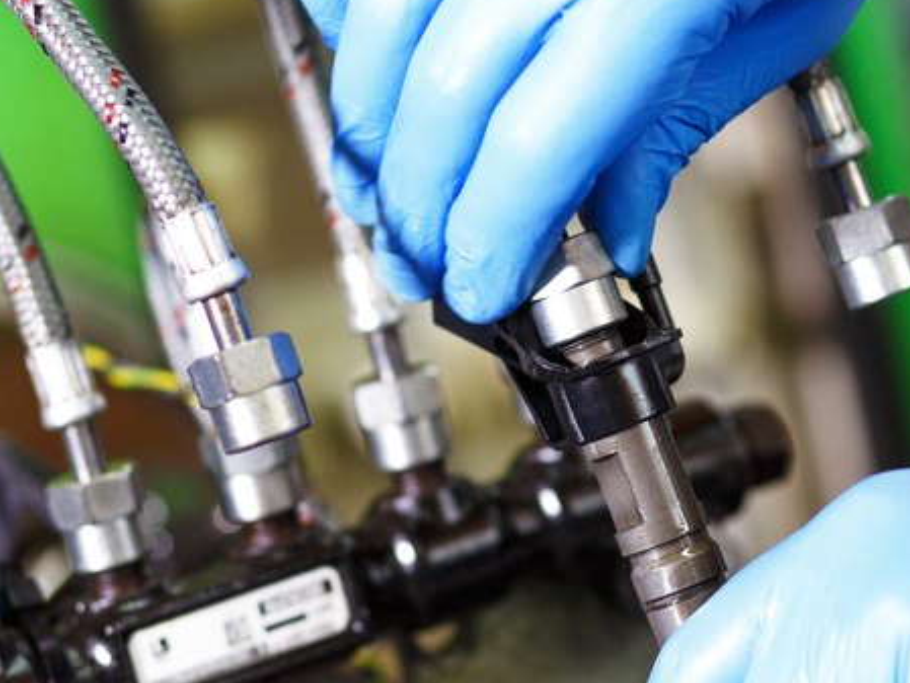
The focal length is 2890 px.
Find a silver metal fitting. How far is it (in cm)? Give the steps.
Location: (860, 219)
Opposite edges: (811, 67), (888, 296)
Size in the image = sqrt((888 - 811)^2 + (296 - 67)^2) = 242 px
True size: about 5.2 cm
Depth = focal length * true size / size in the image = 2890 * 5.2 / 242 = 62.1 cm
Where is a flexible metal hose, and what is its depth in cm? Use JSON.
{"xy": [300, 43], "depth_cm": 64.9}
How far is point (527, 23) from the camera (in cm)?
59.8
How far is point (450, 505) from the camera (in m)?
0.629
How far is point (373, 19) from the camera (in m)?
0.608
